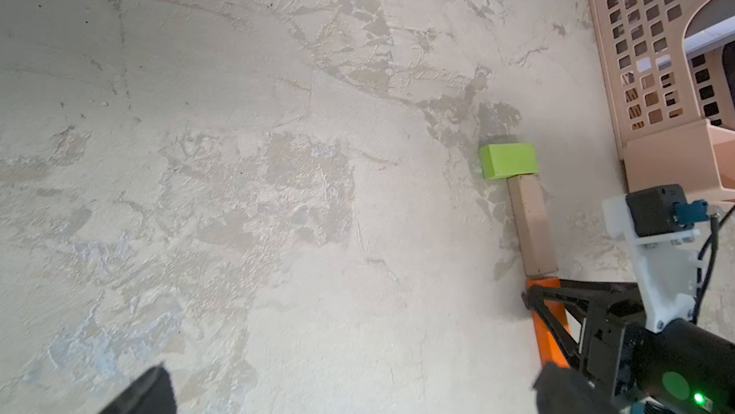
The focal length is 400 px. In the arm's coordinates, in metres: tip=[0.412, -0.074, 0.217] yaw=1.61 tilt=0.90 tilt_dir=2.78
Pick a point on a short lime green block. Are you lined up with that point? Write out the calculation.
Short lime green block: at (509, 159)
Going straight down, the gripper lands at: (241, 341)
Gap right in the picture ~ 0.231 m
Gap up in the picture ~ 0.145 m
Picture right, in the arm's axes = (cos(yaw), sin(yaw)) = (cos(1.61), sin(1.61)) = (-0.039, 0.999)
Picture up, in the arm's axes = (-sin(yaw), cos(yaw)) = (-0.999, -0.039)
Move = gap right * picture right + gap up * picture up = 0.231 * (-0.039, 0.999) + 0.145 * (-0.999, -0.039) = (-0.154, 0.225) m
New position = tip + move = (0.412, -0.074) + (-0.154, 0.225) = (0.258, 0.151) m
Distance to move = sqrt((-0.154)**2 + 0.225**2) = 0.273 m
Lined up (within 0.02 m)? 0.273 >= 0.02, so no
